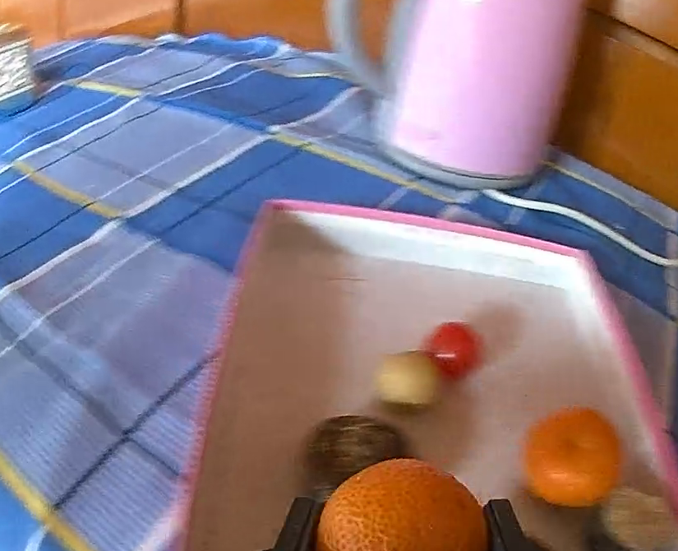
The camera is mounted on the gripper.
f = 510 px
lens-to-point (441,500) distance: 9.1 cm.
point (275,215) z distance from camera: 27.8 cm.
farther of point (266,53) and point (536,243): Point (266,53).
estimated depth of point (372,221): 28.4 cm.
